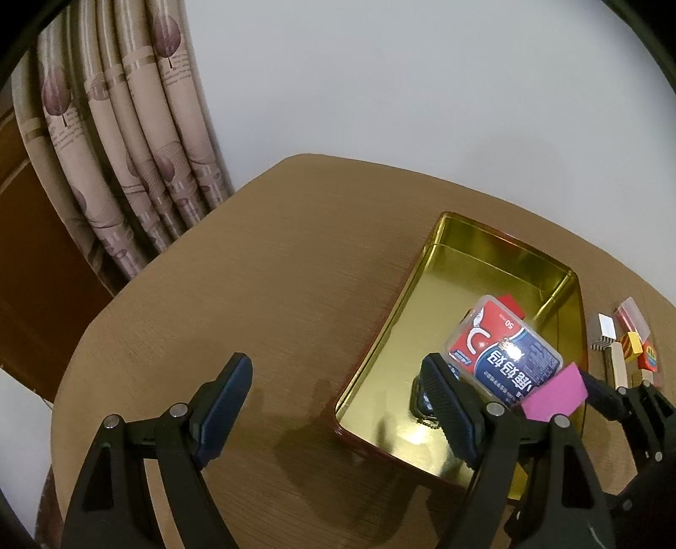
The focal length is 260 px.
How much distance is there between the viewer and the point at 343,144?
430 millimetres

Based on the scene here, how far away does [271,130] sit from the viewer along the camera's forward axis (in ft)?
1.572

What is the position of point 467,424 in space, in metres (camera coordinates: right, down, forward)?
(0.041, 0.043, 0.064)

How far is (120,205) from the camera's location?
0.457 m

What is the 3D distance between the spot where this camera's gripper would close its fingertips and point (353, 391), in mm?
66

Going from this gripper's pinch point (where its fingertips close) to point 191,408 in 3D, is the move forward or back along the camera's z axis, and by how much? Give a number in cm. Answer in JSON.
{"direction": "back", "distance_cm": 6.3}

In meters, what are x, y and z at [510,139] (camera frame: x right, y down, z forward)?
(0.254, -0.214, 0.267)

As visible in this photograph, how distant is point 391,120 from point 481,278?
290mm

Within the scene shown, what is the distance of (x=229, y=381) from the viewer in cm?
8.3

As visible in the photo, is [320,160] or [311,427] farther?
[320,160]

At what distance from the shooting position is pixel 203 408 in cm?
6.8

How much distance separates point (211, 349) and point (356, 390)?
0.133 m

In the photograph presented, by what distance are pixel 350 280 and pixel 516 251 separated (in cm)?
18.0

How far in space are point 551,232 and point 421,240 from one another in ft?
0.780

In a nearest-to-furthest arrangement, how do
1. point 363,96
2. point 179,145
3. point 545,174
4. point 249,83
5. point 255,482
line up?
point 255,482 < point 545,174 < point 363,96 < point 249,83 < point 179,145

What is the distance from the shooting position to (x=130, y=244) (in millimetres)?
505

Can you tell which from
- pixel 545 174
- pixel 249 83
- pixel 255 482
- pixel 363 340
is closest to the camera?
pixel 255 482

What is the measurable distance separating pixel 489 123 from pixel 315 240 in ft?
1.009

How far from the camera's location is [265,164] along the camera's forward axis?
564mm

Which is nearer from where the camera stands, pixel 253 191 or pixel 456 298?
pixel 456 298

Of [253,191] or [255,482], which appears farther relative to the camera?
[253,191]

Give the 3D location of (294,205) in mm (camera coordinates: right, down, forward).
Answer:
(-57, -110, 342)

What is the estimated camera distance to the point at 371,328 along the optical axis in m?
0.217

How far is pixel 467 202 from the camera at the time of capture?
333 millimetres

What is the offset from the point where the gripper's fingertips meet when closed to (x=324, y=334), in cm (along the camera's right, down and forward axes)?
(-0.9, 0.7, 8.5)

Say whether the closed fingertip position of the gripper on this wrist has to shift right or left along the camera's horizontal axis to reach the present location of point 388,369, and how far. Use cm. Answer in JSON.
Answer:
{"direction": "right", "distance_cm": 4.1}
